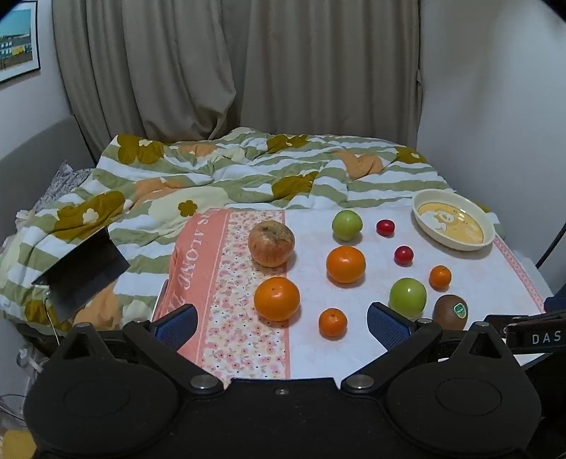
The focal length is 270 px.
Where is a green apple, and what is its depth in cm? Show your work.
Position in the image: (346, 224)
Edge pixels: (335, 235), (357, 213)
Span in pixels = √((357 - 335)² + (235 - 213)²) = 31 px
Real span ≈ 5.4 cm
Distance = focal length · real span / span in pixels = 270 · 5.4 / 31 = 47.0 cm
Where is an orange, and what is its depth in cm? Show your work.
Position in the image: (276, 297)
Edge pixels: (253, 299), (299, 299)
Span in pixels = 299 - 253 = 46 px
Real span ≈ 5.8 cm
Distance = focal length · real span / span in pixels = 270 · 5.8 / 46 = 34.0 cm
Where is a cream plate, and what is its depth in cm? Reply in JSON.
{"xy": [449, 217], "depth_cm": 50.4}
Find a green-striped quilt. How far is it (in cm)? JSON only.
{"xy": [144, 188], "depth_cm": 92.6}
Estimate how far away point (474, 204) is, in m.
0.494
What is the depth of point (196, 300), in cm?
37.2
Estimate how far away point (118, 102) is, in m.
1.175
